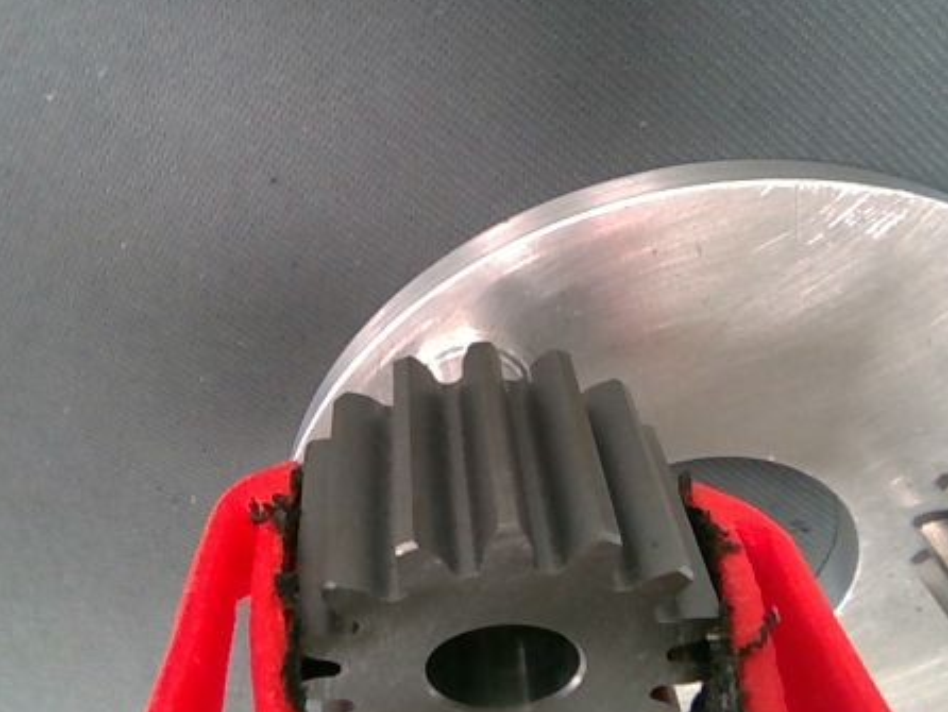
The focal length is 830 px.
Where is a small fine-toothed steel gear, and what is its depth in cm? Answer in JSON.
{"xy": [506, 583], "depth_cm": 7.4}
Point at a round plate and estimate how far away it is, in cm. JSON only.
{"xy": [847, 328], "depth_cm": 11.1}
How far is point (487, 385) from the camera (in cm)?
8.7
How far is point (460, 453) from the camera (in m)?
0.082
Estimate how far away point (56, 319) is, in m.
0.126
